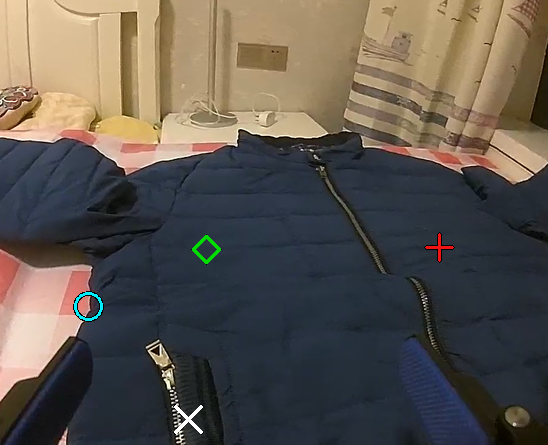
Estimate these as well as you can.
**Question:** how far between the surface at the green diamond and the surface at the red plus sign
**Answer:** approx 0.249 m

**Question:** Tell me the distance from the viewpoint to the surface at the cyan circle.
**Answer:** The surface at the cyan circle sits about 0.284 m away.

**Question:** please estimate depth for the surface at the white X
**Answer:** It's 0.194 m away.

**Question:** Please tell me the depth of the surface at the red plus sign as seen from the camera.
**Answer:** 0.382 m.

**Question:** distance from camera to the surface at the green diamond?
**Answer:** The camera is 0.351 m from the surface at the green diamond.

